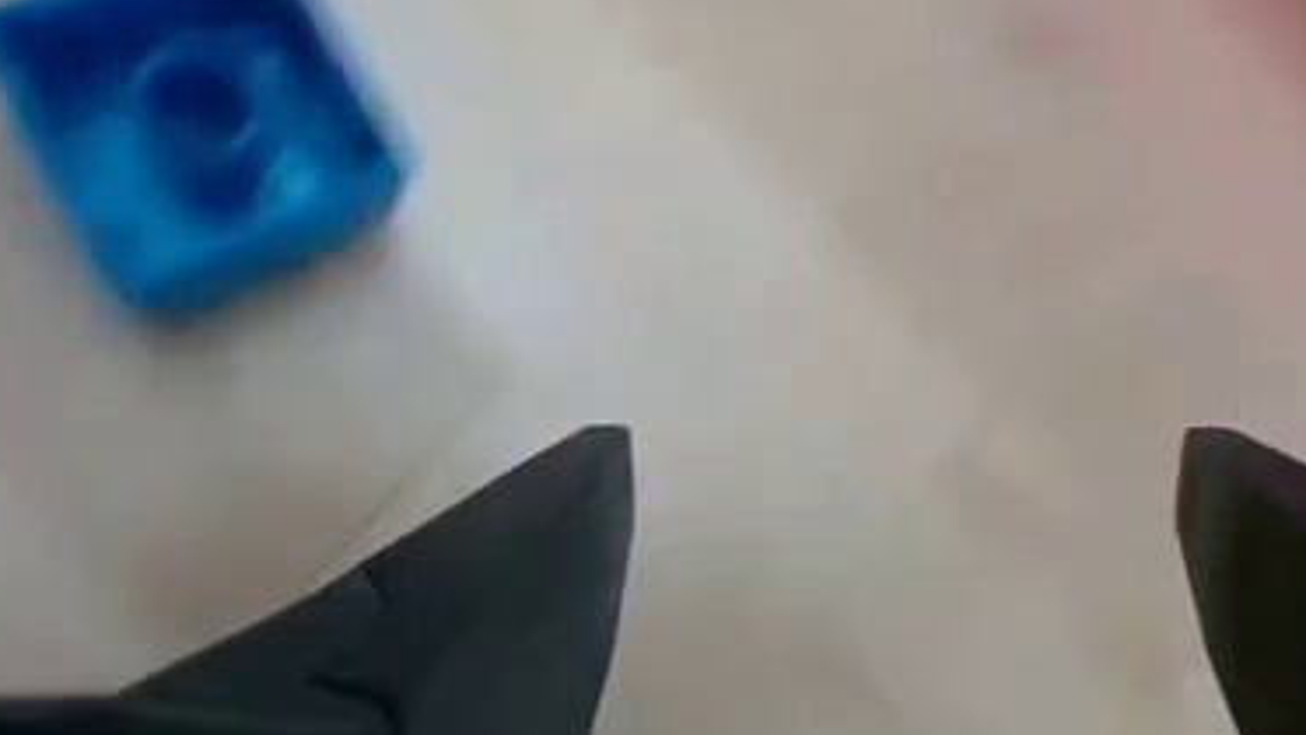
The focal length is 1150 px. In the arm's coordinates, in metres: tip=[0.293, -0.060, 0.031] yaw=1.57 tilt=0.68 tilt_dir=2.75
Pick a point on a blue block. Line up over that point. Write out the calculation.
Blue block: pixel (211, 141)
Spot straight below the gripper: (772, 497)
Gap right in the picture ≈ -0.069 m
Gap up in the picture ≈ 0.033 m
Picture right, in the arm's axes = (cos(yaw), sin(yaw)) = (cos(1.57), sin(1.57)) = (0.001, 1.000)
Picture up, in the arm's axes = (-sin(yaw), cos(yaw)) = (-1.000, 0.001)
Move = gap right × picture right + gap up × picture up = -0.069 × (0.001, 1.000) + 0.033 × (-1.000, 0.001) = (-0.033, -0.069) m
Target = tip + move = (0.293, -0.060) + (-0.033, -0.069) = (0.260, -0.129) m
Length of the move = √((-0.033)² + (-0.069)²) = 0.076 m
Lined up to begin with (within 0.02 m)? 0.076 ≥ 0.02, so no
